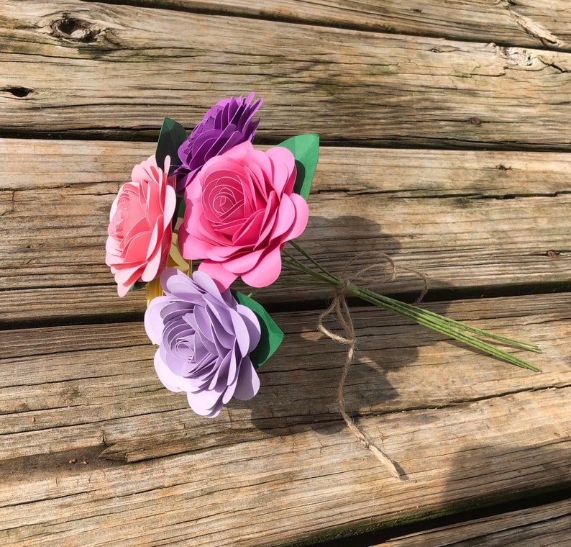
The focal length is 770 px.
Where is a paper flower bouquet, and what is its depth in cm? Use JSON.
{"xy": [231, 240], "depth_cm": 46.5}
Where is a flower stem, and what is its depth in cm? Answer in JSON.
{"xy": [410, 312], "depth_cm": 58.5}
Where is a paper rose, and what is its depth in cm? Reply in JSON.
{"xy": [243, 214], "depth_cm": 46.3}
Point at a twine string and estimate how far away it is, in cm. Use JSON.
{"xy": [352, 337], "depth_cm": 53.2}
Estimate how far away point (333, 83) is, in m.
0.707
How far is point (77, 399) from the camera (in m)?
0.538
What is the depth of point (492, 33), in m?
0.792
